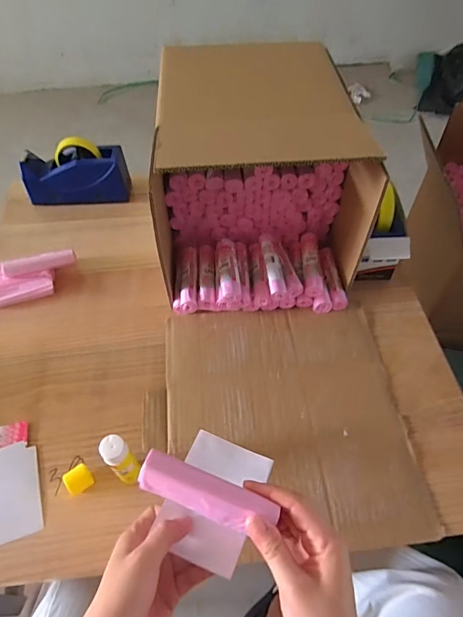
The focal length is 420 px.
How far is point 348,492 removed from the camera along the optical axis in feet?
1.72

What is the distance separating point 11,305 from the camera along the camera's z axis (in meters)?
0.71

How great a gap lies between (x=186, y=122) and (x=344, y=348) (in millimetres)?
412

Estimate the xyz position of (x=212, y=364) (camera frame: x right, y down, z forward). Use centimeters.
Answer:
(-3.0, 8.6, 63.9)

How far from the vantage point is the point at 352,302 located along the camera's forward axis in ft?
2.35

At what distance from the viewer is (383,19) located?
2.11 metres

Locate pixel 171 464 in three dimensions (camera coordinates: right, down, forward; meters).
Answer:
(-0.052, 0.134, 0.358)

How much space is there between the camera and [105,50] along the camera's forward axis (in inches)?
80.71

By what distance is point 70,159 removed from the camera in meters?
0.82

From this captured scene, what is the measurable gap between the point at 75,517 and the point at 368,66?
250.7 cm

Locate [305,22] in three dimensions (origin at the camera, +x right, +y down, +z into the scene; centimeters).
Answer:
(37.1, -142.8, 208.0)

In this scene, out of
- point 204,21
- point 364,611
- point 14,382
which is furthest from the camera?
point 204,21

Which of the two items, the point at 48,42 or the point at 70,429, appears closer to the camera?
the point at 70,429

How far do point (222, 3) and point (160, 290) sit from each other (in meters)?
1.79

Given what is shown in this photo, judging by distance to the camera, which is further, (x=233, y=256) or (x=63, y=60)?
(x=63, y=60)

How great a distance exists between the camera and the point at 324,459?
21.80 inches

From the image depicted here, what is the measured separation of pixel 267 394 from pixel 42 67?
220.5cm

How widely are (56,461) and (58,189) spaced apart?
54.1 centimetres

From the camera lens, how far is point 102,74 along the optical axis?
2092mm

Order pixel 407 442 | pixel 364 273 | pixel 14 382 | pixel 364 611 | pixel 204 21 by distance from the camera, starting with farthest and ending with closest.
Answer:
1. pixel 204 21
2. pixel 364 273
3. pixel 14 382
4. pixel 407 442
5. pixel 364 611

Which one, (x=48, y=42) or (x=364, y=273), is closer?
(x=364, y=273)

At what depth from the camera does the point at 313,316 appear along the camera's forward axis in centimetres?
69.9

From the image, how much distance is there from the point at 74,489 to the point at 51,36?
2.25 m
